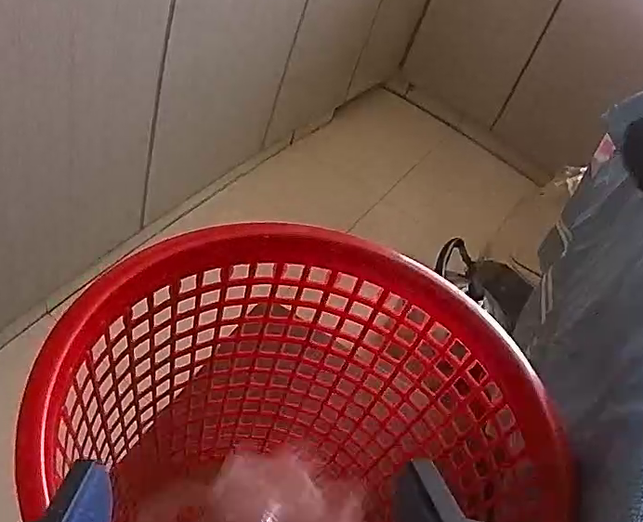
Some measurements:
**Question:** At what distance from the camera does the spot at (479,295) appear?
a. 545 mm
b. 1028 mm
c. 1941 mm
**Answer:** b.

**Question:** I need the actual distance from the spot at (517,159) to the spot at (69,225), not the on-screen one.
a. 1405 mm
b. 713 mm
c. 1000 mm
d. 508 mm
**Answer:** a.

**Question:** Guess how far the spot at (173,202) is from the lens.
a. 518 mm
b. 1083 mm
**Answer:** b.

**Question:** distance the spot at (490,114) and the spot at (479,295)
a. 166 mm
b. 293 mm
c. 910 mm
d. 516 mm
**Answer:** c.

